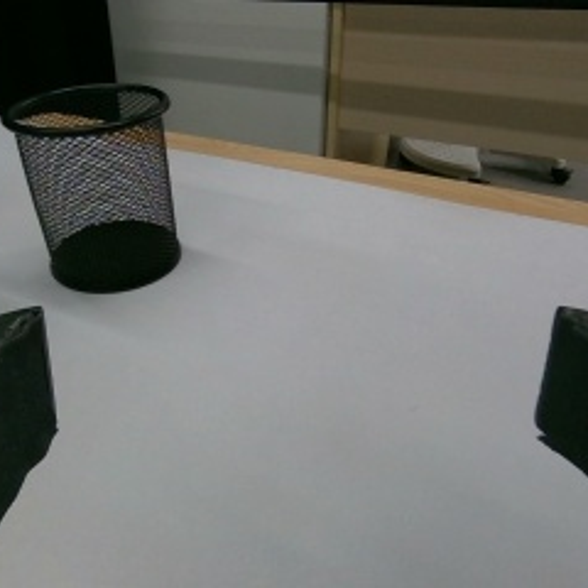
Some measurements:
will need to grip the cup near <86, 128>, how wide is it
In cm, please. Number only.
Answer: 7.5
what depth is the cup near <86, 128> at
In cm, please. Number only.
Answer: 25.8
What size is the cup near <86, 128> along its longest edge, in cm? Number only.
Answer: 12.8
